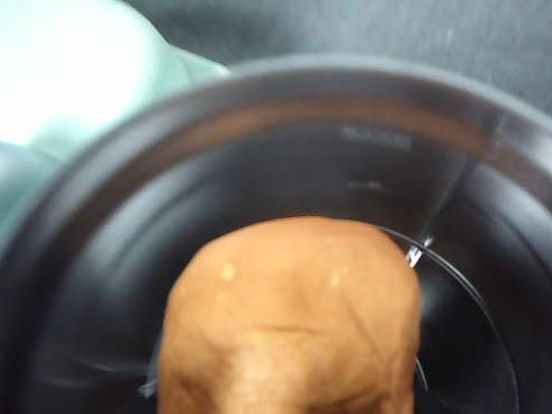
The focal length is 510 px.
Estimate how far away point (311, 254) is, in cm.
7.9
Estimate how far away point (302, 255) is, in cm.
7.9
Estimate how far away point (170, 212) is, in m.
0.12
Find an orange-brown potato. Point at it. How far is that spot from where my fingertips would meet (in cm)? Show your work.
Where the fingertips would meet: at (290, 390), depth ≈ 12.3 cm
Orange-brown potato: at (289, 384), depth ≈ 7.3 cm
Forward = object depth - fingertip depth = 7.3 - 12.3 = -5.0 cm
Right of the fingertips ≈ -0.1 cm
Down from the fingertips ≈ -1.3 cm
Distance = sqrt(forward^2 + right^2 + down^2) = sqrt((-5.0)^2 + (-0.1)^2 + (-1.3)^2) = 5.2 cm
